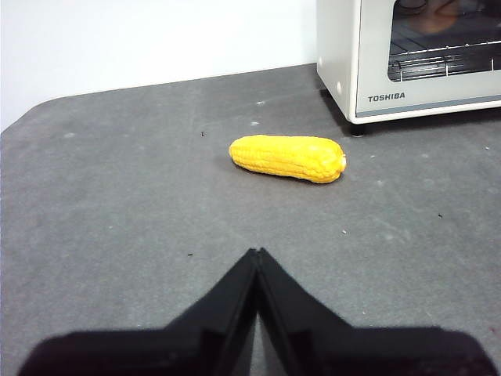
the yellow ridged vegetable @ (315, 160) horizontal side vs hand = right
depth of the yellow ridged vegetable (inches) = 13.8
